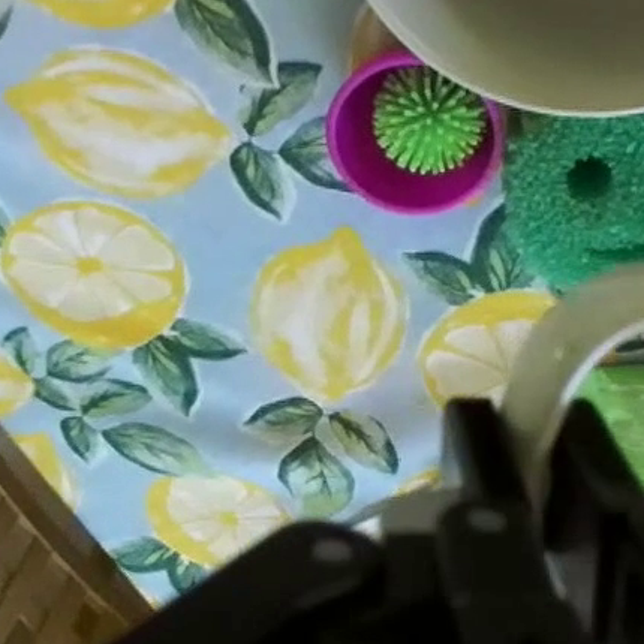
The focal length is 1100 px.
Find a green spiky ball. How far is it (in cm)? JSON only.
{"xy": [430, 117], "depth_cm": 36.5}
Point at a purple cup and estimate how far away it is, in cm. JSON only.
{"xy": [418, 195], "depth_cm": 38.4}
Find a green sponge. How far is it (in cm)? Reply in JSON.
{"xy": [598, 172], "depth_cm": 36.4}
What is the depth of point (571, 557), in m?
0.141
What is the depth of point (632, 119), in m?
0.348
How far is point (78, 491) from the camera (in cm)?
56.1
